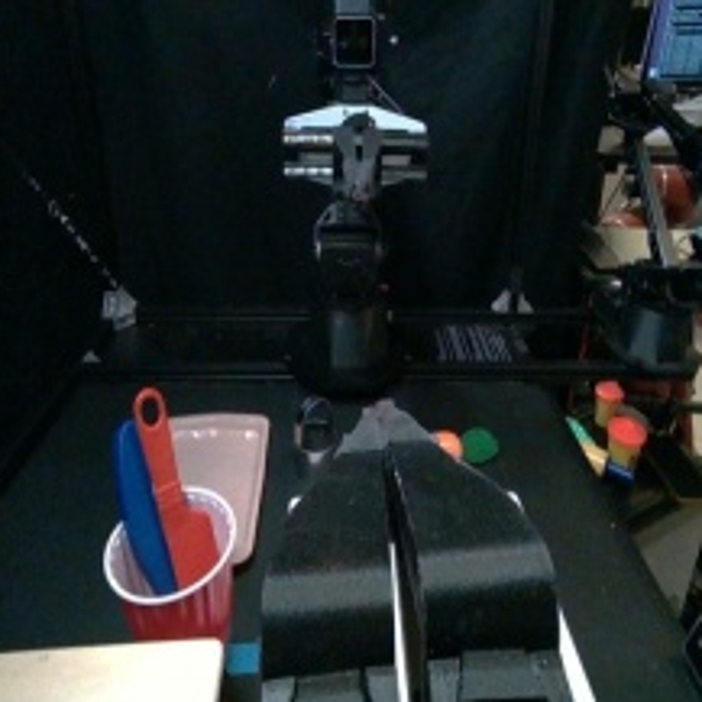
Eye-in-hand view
Query: Could you tell me how far apart the spot at pixel (493,105) and the spot at pixel (477,211) really are? Report lengths in mm. Format: JSON
Result: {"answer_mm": 135}
Query: The spot at pixel (95,460) and the spot at pixel (273,396): which of them is farther from the lens? Format: JSON
Result: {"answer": "spot at pixel (273,396)"}
Query: Find the distance between the spot at pixel (273,396) and the spot at pixel (17,195). Report lengths in mm. Format: JSON
Result: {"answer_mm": 386}
Query: How much more distant than the spot at pixel (17,195) is the spot at pixel (105,134)? Report lengths in mm. Format: JSON
Result: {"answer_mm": 178}
Query: What's the depth to the spot at pixel (477,211)? Report lengths in mm. Format: JSON
Result: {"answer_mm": 882}
Query: How far is the spot at pixel (95,460) to the spot at pixel (105,134)? Report lengths in mm. Format: JSON
Result: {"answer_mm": 434}
Query: Tell me the distance from the viewpoint to the spot at pixel (493,105). Report lengths in mm. Format: JSON
Result: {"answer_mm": 818}
